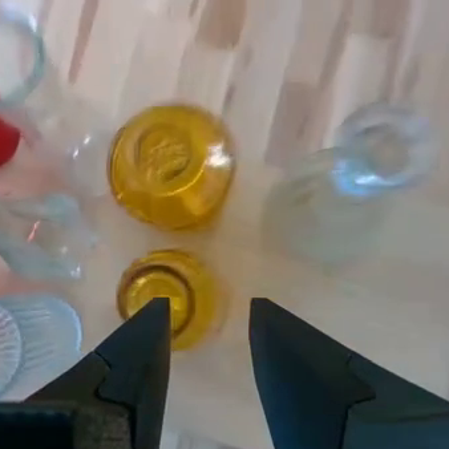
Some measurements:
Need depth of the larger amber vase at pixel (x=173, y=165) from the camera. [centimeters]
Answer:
22 centimeters
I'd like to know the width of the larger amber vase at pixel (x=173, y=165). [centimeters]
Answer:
7 centimeters
